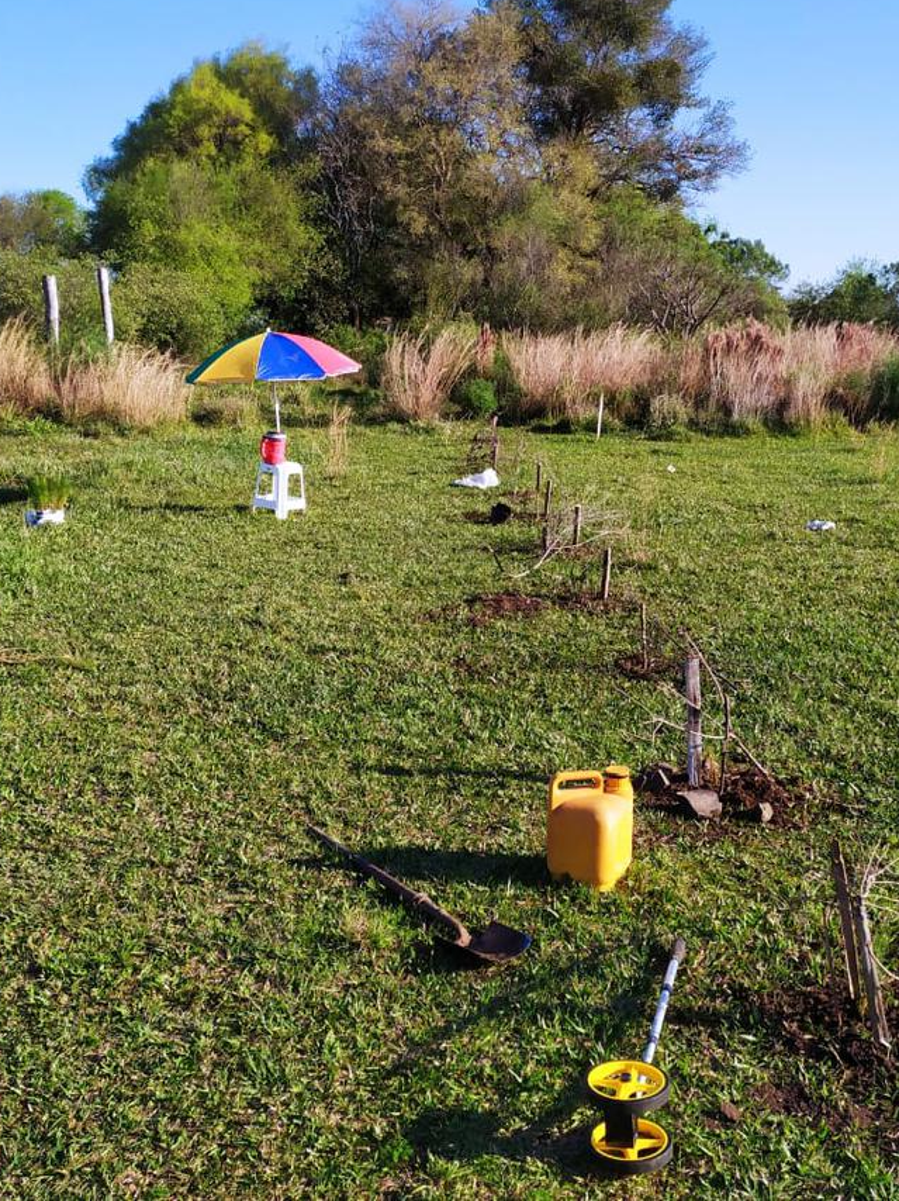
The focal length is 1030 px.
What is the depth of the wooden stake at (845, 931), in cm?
225.0
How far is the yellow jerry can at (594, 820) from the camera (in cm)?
282.0
